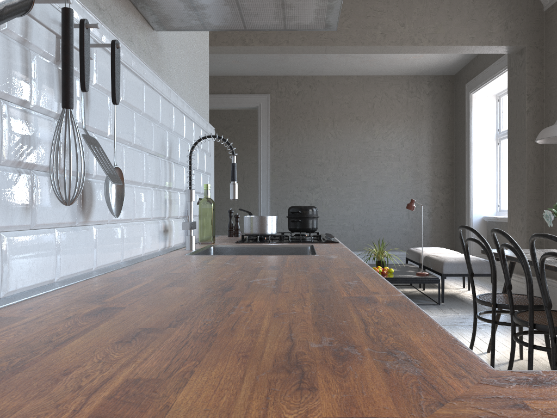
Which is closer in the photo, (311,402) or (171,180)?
(311,402)

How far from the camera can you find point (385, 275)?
5.24 meters

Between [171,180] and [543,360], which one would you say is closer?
[171,180]

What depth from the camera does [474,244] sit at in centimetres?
736

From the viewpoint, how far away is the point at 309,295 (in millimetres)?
902

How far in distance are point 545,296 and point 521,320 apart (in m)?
0.35

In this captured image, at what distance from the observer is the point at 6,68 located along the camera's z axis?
866 mm

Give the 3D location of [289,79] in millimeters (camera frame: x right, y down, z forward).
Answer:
(-174, -2218, 8236)

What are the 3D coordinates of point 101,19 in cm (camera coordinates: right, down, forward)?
(-57, -55, 139)

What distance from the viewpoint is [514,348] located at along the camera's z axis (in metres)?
2.64

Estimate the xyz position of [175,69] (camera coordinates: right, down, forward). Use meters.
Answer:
(-0.57, -0.64, 2.22)

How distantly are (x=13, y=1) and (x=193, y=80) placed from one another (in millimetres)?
1934

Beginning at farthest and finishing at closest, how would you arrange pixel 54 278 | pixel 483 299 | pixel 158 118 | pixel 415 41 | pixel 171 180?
1. pixel 415 41
2. pixel 483 299
3. pixel 171 180
4. pixel 158 118
5. pixel 54 278

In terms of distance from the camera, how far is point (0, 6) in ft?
2.23

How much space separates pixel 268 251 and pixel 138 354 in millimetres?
1624

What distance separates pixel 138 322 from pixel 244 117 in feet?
33.4

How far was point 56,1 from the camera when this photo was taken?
931mm

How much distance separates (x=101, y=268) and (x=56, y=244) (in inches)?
10.3

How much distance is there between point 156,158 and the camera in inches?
69.8

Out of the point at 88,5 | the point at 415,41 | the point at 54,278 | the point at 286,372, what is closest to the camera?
the point at 286,372

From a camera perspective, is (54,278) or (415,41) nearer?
(54,278)

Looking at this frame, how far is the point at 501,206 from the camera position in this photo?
728 centimetres

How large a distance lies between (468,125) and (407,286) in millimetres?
2821
